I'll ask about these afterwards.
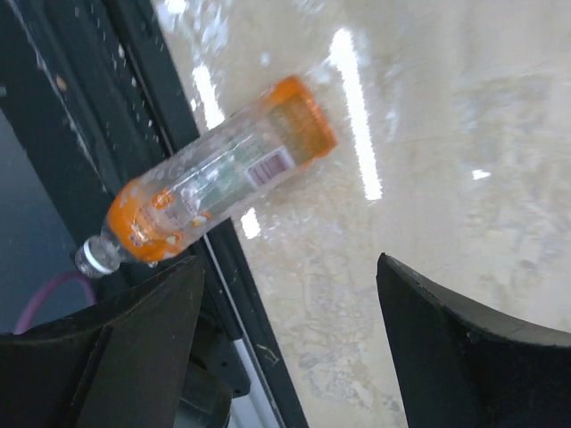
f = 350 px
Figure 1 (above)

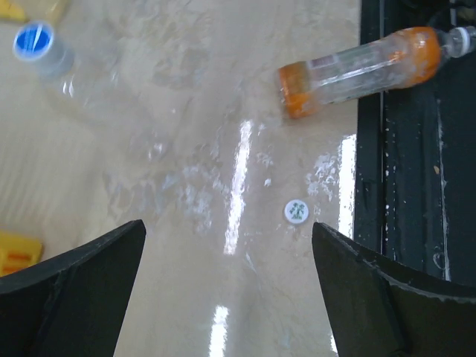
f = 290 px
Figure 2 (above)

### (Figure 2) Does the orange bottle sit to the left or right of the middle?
right

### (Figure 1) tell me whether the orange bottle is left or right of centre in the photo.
left

